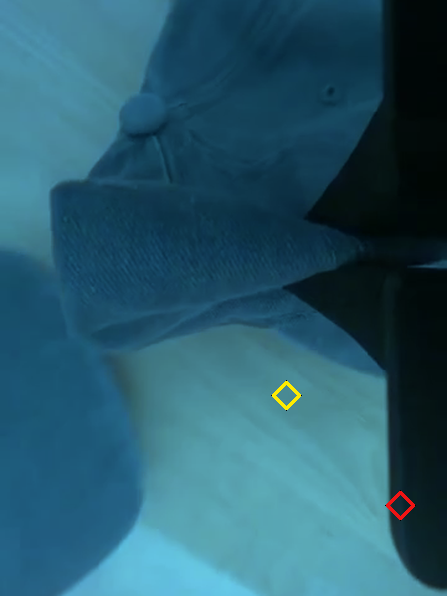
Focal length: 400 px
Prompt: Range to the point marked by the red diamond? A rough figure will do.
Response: Looks like 3 centimetres.

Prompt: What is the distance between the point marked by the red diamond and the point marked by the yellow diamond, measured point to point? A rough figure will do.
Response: Approximately 15 centimetres.

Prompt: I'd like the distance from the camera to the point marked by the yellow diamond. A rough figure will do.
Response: 19 centimetres from the camera.

